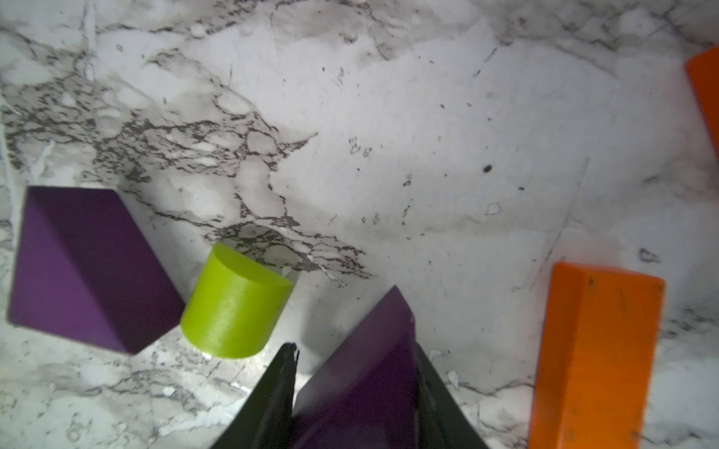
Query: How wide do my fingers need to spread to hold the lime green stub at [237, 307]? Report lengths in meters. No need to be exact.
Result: 0.03 m
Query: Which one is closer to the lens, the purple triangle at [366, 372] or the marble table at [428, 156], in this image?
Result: The purple triangle
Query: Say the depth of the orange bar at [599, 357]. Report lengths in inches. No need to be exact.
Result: 4 in
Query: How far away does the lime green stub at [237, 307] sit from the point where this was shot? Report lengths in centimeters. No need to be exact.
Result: 9 cm
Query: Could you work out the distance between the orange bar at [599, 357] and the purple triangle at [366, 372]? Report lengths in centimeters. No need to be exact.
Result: 8 cm
